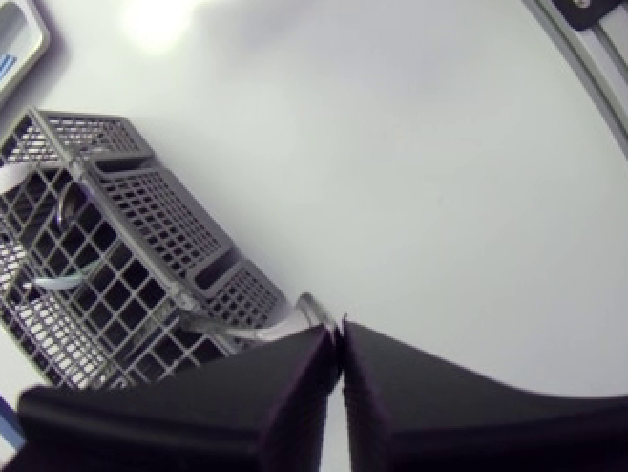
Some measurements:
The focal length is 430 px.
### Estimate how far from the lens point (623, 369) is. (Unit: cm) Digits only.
32.3

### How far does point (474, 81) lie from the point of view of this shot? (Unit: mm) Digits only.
294

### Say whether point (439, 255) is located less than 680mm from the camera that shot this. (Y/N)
Y

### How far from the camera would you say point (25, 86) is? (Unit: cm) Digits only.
34.5

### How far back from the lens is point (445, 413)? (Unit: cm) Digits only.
4.7

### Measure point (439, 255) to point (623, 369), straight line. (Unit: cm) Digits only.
22.8

